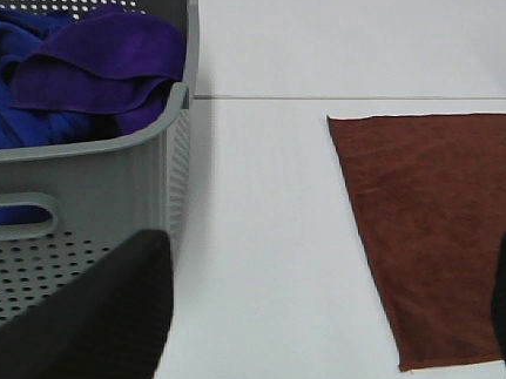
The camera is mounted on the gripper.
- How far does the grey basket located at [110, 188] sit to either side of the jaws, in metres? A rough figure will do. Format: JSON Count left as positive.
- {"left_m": 0.14}
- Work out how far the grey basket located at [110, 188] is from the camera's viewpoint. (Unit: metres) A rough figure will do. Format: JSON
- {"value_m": 0.36}
